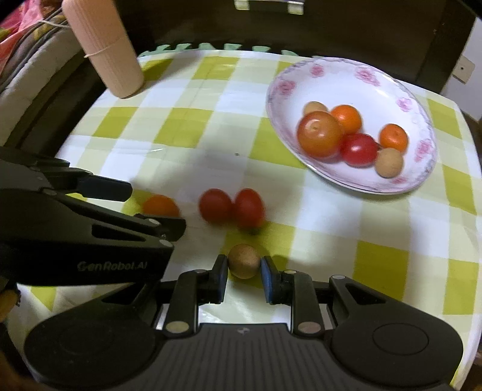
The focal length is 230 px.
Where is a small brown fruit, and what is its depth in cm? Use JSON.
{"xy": [244, 261], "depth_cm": 13.8}
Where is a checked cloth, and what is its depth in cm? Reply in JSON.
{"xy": [186, 126], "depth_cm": 23.3}
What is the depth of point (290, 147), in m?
0.172
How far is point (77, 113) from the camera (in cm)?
27.2
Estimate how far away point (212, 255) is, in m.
0.182
